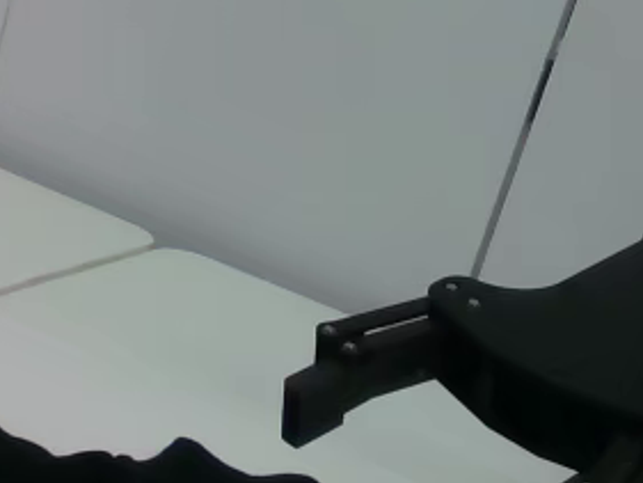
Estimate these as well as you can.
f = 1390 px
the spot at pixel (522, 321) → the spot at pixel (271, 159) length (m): 0.552
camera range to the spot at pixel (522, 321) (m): 0.405
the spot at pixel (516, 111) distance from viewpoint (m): 0.892
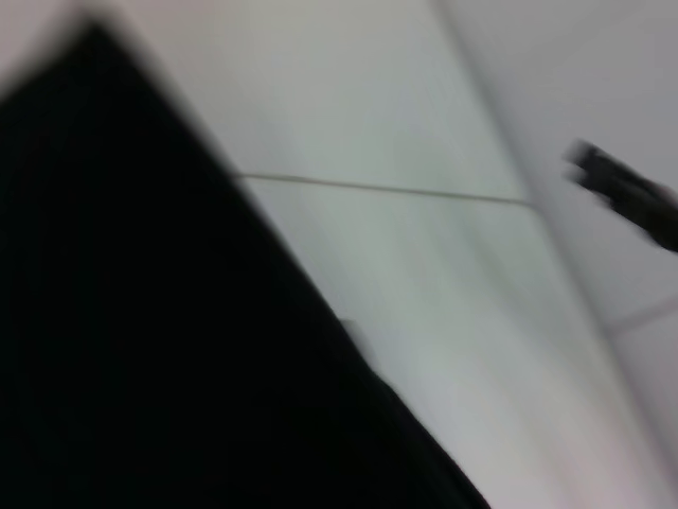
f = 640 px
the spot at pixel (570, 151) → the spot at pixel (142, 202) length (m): 0.622
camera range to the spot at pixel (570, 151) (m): 0.835
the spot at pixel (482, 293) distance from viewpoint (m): 0.663
